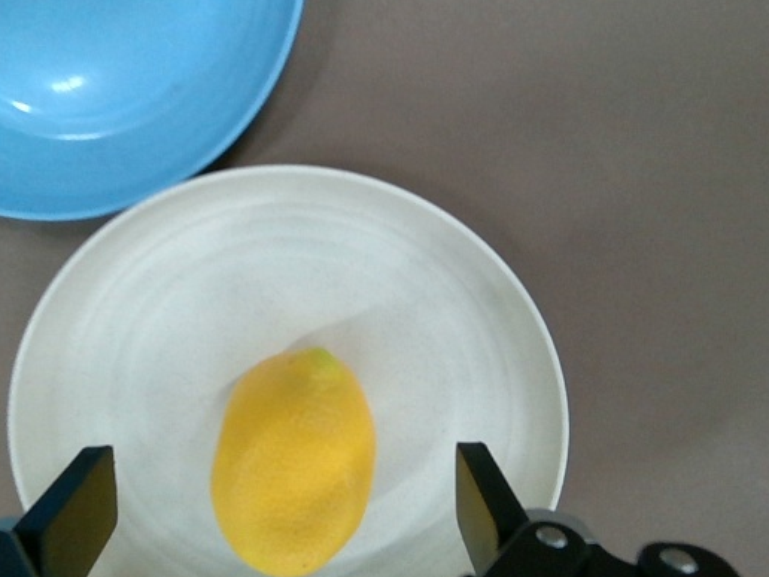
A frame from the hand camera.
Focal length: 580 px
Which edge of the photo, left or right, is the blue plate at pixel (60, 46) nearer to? Left.
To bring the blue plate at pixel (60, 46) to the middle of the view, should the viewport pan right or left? Left.
